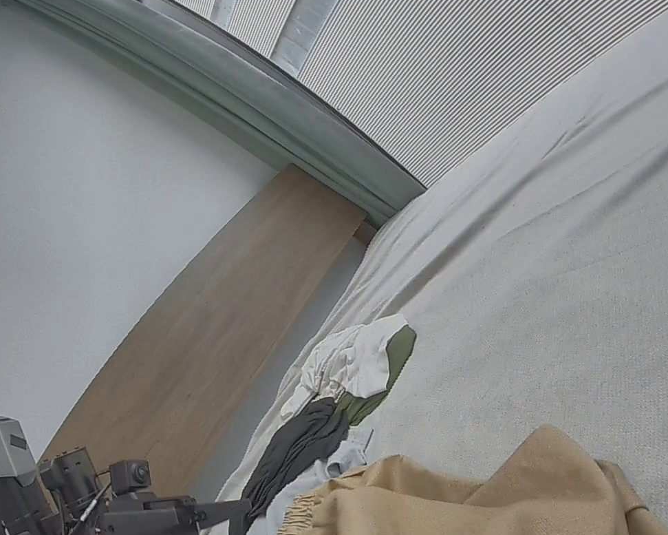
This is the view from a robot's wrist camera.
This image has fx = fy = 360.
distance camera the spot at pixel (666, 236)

23.3 cm

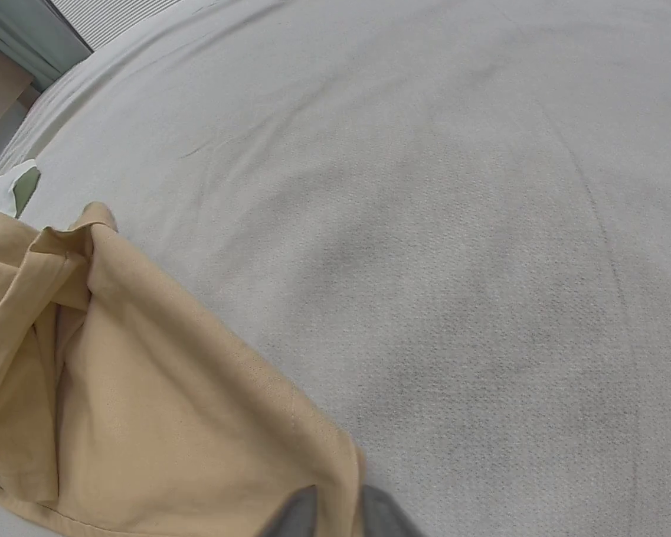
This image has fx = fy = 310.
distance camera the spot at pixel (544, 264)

12.0 cm

